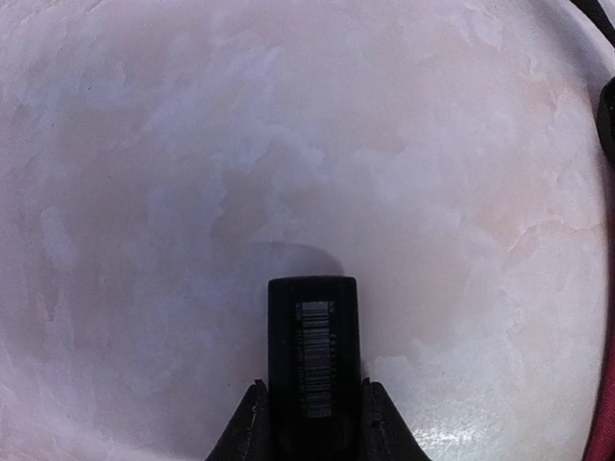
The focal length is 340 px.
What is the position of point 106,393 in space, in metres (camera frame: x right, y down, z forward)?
(-0.072, 0.058, 0.097)

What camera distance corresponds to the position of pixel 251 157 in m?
0.100

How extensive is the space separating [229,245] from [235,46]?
0.220 feet

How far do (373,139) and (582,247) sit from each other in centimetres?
8.9

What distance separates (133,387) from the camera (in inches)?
3.82

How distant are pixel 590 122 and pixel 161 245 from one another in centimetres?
16.9

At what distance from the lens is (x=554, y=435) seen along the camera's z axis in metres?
0.094

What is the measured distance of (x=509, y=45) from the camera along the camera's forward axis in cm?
10.2

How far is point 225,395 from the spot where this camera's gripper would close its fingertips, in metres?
0.028

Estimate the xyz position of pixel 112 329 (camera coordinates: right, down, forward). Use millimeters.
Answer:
(-66, 33, 98)

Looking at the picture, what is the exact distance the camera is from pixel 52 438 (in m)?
0.096

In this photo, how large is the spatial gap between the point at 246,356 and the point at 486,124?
0.109 meters

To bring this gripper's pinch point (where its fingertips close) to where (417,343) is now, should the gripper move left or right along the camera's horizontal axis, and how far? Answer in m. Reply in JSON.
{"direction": "right", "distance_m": 0.032}

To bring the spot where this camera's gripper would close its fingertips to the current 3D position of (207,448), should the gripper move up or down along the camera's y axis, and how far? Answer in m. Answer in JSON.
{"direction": "down", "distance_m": 0.023}

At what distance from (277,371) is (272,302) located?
0.018 meters

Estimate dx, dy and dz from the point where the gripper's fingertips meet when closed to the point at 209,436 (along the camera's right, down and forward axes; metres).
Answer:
(-0.034, 0.018, 0.002)

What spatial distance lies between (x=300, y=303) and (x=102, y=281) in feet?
0.224

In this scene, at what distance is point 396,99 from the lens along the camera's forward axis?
0.101 meters

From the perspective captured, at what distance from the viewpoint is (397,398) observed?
9.6 centimetres

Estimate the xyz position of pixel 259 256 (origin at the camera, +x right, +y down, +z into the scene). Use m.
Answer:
(-0.014, 0.007, 0.099)

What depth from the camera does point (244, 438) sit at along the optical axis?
6.1cm

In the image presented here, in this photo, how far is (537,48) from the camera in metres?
0.102
